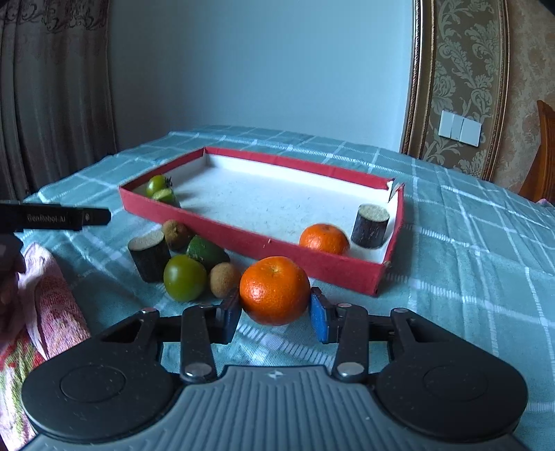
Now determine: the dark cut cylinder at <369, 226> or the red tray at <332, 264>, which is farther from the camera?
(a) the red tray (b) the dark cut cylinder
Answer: (b)
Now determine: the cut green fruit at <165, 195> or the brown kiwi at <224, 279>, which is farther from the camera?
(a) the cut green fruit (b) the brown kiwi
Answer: (a)
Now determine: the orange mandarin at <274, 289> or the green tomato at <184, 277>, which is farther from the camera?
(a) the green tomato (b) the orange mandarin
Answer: (a)
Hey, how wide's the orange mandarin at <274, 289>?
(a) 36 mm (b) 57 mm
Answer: (a)
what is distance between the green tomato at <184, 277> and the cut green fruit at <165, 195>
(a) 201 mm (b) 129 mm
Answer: (b)
